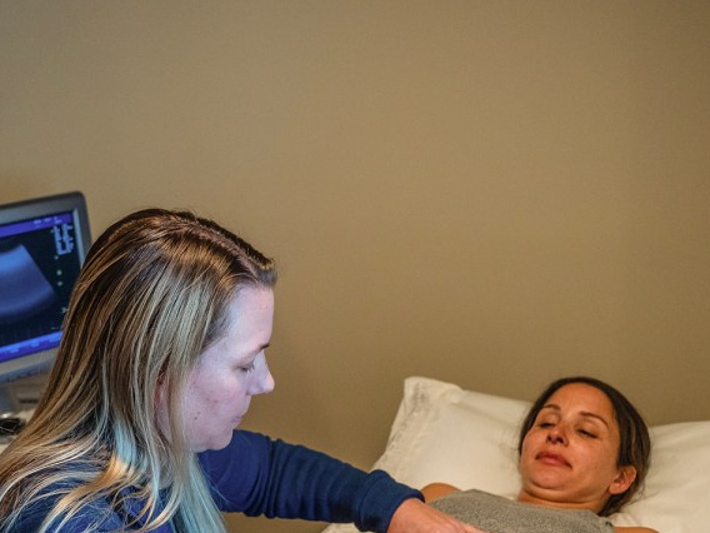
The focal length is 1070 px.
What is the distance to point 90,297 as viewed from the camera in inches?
44.9

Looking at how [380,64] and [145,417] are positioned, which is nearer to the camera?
[145,417]

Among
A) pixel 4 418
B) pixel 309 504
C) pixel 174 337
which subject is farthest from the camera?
pixel 4 418

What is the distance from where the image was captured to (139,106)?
7.39 ft

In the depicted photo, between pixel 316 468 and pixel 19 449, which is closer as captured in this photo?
pixel 19 449

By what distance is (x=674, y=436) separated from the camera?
2.01 m

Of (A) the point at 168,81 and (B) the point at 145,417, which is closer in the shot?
(B) the point at 145,417

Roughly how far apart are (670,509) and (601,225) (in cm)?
62

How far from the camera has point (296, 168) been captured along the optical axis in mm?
2261

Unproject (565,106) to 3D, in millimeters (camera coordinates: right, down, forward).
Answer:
(415, -315, 2203)

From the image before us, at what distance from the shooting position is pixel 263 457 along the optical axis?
161cm

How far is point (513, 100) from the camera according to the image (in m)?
2.21

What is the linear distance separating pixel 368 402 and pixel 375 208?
1.42 ft

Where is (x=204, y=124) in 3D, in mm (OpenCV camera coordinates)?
(-317, -298, 2253)

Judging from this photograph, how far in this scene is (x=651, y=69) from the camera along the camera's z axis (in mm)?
2176

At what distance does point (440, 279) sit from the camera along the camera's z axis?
2.29 meters

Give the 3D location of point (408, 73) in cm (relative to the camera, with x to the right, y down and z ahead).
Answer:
(10, -39, 221)

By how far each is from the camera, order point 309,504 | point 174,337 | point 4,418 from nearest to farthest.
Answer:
point 174,337 → point 309,504 → point 4,418

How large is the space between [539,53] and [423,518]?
3.40 ft

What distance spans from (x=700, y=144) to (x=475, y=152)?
433mm

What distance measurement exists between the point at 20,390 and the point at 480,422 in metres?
0.99

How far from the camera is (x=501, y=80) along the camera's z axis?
86.7 inches

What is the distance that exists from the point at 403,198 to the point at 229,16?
51cm
